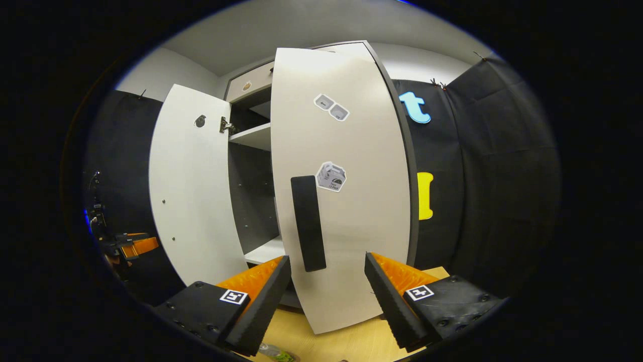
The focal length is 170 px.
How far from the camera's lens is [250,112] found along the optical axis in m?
0.55

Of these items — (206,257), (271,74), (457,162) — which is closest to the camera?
(206,257)

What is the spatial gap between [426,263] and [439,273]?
1.019 feet

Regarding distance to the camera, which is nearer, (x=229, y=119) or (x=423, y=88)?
(x=229, y=119)

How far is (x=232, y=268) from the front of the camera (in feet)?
1.27

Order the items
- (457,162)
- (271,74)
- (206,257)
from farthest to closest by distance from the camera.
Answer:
(457,162) > (271,74) > (206,257)

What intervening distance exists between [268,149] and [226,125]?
249 millimetres

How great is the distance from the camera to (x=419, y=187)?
91.0cm

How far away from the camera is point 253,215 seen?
547 mm

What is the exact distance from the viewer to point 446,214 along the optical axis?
853 mm

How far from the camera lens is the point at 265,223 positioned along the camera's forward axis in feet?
2.00

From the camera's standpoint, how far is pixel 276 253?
0.50 m

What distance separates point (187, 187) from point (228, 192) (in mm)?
149

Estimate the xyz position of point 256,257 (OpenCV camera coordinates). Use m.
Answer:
(-0.221, 0.276, 0.460)

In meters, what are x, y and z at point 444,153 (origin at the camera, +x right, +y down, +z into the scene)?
(0.837, -0.248, 0.852)

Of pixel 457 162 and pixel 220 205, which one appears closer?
pixel 220 205

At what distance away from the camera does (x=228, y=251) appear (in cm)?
39.4

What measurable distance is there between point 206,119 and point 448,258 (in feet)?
5.41

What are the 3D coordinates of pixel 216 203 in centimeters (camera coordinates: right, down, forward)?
(-30.5, 6.0, 38.5)

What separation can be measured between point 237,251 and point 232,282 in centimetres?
43.4

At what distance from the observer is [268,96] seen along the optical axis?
45.7cm

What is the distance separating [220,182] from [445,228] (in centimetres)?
130.8

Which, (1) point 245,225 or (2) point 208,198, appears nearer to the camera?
(2) point 208,198
